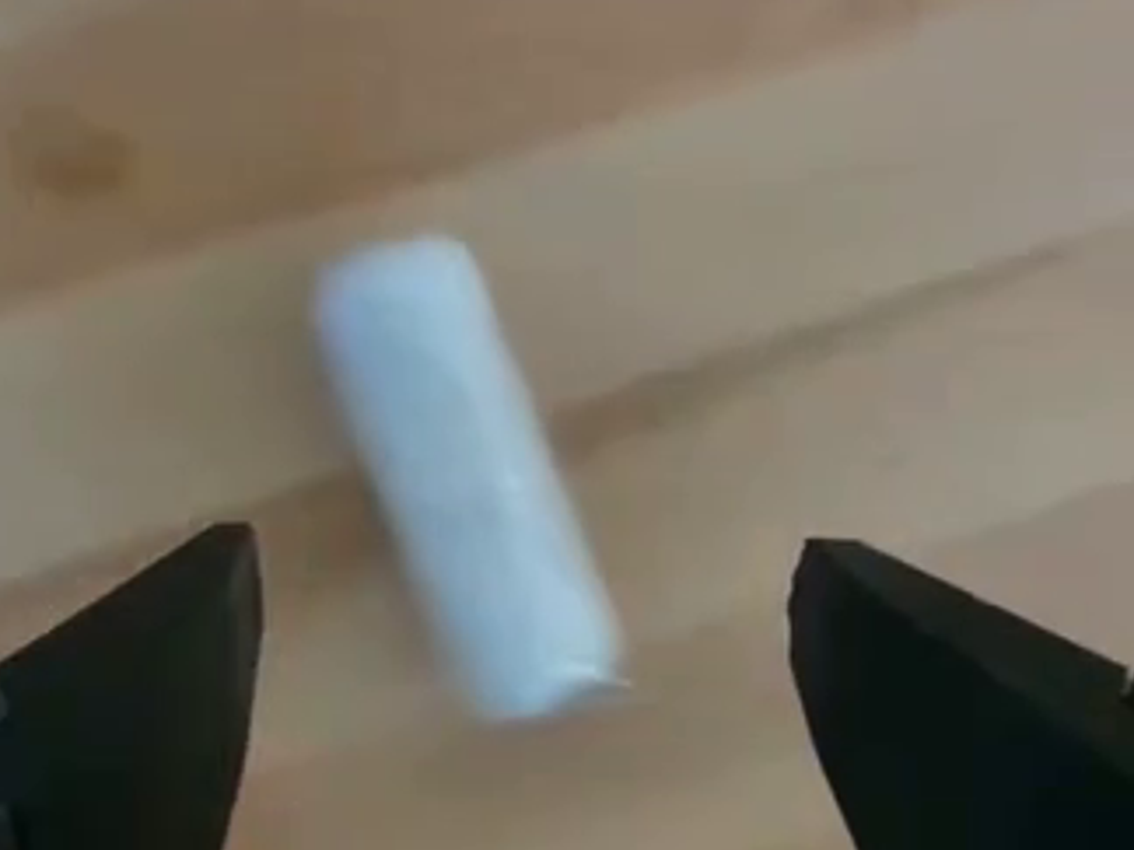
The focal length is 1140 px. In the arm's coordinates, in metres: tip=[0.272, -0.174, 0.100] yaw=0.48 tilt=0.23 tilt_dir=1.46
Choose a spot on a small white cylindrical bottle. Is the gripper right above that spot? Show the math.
Small white cylindrical bottle: at (470, 477)
Where the gripper would land: (425, 424)
Gap right in the picture ≈ 0.008 m
Gap up in the picture ≈ -0.009 m
Picture right, in the arm's axes = (cos(yaw), sin(yaw)) = (cos(0.48), sin(0.48)) = (0.887, 0.462)
Picture up, in the arm's axes = (-sin(yaw), cos(yaw)) = (-0.462, 0.887)
Move = gap right × picture right + gap up × picture up = 0.008 × (0.887, 0.462) + (-0.009) × (-0.462, 0.887) = (0.011, -0.004) m
Target = tip + move = (0.272, -0.174) + (0.011, -0.004) = (0.283, -0.178) m
Distance to move = √(0.011² + (-0.004)²) = 0.012 m
Lined up (within 0.02 m)? 0.012 < 0.02, so yes
